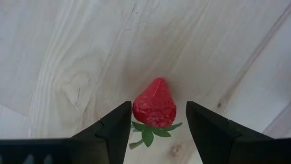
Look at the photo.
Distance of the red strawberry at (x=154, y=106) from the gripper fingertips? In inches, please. 0.6 in
